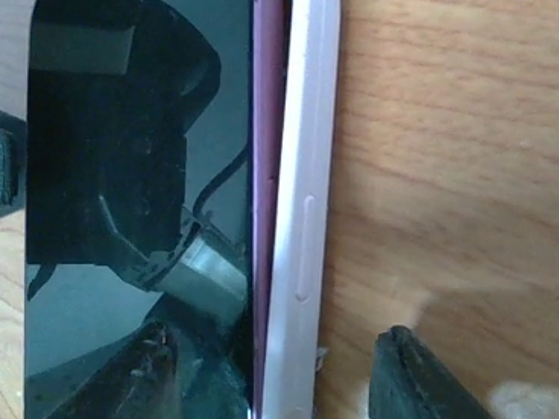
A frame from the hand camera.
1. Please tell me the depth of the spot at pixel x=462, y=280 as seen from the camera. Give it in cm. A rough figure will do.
The spot at pixel x=462, y=280 sits about 9 cm away.
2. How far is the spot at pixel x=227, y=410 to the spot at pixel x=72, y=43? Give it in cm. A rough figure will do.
I'd say 8 cm.
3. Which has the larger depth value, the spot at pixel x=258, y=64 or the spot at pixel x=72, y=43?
The spot at pixel x=72, y=43 is the farther one.
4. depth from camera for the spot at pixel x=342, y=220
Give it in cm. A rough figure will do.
11 cm, roughly.
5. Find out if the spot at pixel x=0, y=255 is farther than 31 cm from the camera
nope
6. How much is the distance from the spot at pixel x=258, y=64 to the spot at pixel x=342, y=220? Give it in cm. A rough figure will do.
3 cm or so.
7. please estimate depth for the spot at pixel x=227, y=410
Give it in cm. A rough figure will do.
Depth: 10 cm.
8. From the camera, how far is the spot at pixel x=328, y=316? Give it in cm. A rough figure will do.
Close to 11 cm.
